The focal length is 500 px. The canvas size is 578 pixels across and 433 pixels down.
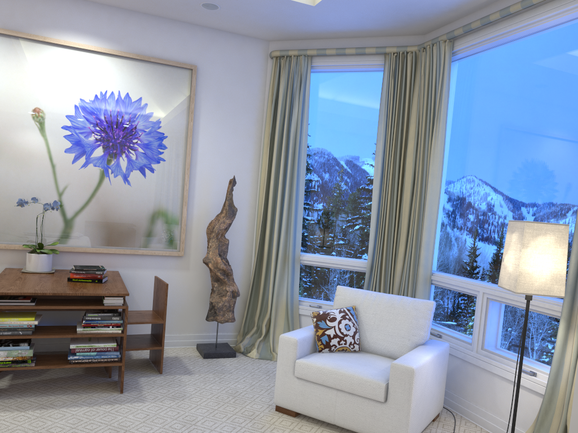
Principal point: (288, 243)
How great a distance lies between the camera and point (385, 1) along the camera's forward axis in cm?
311

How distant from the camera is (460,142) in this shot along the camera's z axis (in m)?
3.32

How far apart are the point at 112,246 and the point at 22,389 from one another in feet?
3.87

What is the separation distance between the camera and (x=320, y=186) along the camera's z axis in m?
4.00

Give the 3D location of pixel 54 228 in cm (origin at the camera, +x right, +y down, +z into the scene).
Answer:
(-166, -11, 355)

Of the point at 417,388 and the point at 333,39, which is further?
the point at 333,39

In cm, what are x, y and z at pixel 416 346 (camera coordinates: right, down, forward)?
(73, 59, 287)

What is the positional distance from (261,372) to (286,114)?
1.96 m

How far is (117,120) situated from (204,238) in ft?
3.56

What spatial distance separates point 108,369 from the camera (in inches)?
126

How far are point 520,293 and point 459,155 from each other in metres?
1.41

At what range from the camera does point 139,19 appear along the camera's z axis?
364 cm

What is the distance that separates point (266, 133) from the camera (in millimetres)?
4017

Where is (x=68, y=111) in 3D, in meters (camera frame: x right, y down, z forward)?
(-1.55, -0.92, 3.51)

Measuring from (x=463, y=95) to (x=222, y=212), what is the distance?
6.22 ft

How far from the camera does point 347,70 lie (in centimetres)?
388

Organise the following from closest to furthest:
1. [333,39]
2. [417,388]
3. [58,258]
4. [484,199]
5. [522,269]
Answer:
[522,269] → [417,388] → [484,199] → [58,258] → [333,39]

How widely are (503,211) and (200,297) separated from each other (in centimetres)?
233

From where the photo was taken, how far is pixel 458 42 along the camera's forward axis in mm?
3258

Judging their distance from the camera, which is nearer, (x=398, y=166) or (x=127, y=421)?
(x=127, y=421)

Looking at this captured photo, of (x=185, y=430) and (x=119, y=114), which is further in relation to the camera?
(x=119, y=114)

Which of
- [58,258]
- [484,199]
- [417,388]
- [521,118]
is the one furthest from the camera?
[58,258]

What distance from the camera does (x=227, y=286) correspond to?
3.80 meters
